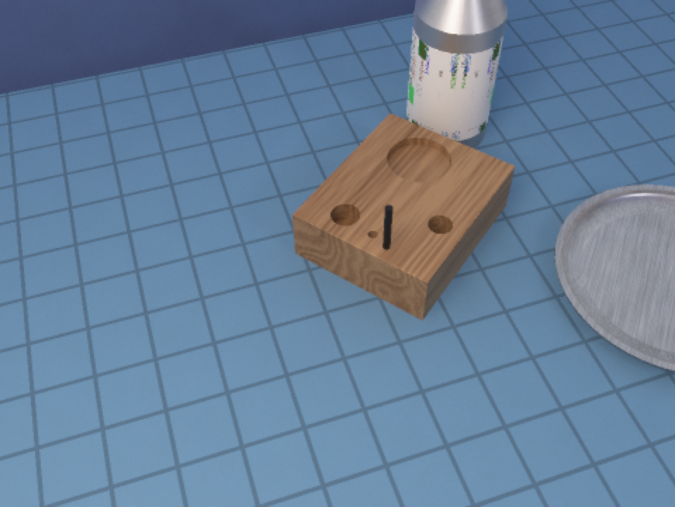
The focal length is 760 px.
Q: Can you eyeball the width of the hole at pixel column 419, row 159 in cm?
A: 5 centimetres
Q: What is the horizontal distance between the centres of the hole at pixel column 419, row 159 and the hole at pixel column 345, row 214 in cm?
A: 8 centimetres
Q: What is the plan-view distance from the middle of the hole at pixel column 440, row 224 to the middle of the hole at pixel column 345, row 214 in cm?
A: 7 centimetres
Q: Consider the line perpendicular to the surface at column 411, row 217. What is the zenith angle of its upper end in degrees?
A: 0 degrees
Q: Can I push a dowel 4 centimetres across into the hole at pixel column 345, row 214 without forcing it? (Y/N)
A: N
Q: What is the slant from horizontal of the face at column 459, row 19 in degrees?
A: 57 degrees
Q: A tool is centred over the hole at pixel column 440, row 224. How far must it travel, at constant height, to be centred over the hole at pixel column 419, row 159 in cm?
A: 7 centimetres
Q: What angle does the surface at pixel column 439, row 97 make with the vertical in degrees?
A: 0 degrees
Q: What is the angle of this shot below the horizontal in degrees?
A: 50 degrees
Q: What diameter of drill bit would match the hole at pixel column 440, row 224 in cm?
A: 2 centimetres
